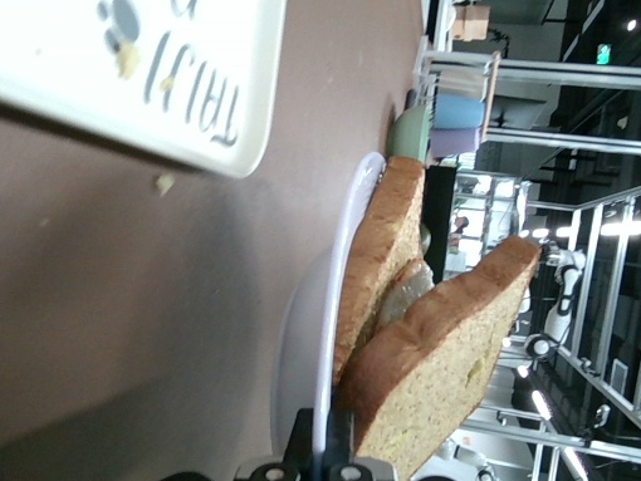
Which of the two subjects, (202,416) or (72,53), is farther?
(202,416)

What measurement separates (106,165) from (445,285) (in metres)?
0.142

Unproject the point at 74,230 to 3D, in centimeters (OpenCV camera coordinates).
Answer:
(-7.7, -0.3, 15.8)

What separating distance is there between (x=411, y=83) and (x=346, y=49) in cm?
63.3

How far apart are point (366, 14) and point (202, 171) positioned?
38.3 centimetres

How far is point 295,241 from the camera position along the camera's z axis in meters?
0.384

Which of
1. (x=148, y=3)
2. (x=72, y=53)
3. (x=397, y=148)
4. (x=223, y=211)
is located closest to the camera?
(x=72, y=53)

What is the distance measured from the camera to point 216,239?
9.92 inches

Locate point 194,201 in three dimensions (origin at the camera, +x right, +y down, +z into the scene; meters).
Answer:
(-0.057, -0.017, 0.227)

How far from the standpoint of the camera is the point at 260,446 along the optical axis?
1.172ft

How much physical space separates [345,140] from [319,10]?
153mm

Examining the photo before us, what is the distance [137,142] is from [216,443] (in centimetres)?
18.6

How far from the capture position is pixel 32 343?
14.5cm

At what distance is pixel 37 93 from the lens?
13.5 cm

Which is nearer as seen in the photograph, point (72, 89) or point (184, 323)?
point (72, 89)

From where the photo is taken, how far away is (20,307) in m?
0.140

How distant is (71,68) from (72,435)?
0.116 metres

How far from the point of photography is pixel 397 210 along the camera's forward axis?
0.705 ft

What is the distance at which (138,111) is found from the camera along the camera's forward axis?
17.9 cm

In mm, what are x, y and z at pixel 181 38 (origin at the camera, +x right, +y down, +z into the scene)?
(-54, -79, 199)

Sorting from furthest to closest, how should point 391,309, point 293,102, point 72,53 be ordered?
1. point 293,102
2. point 391,309
3. point 72,53

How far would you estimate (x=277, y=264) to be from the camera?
0.349 meters

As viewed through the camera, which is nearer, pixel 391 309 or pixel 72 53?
pixel 72 53
